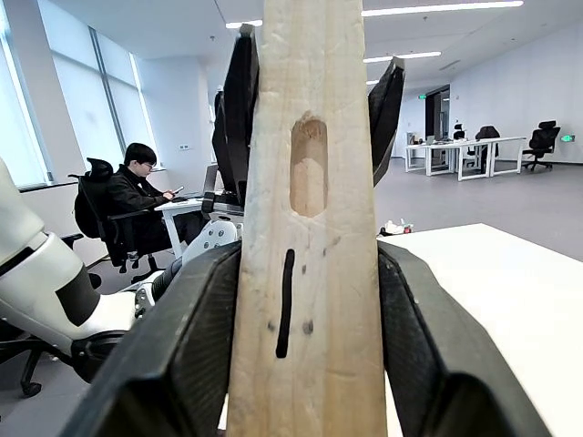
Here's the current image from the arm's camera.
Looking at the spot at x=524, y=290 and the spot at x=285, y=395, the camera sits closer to the spot at x=285, y=395.
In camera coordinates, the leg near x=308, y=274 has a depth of 7.9 cm.
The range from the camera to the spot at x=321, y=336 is 7.5 cm.
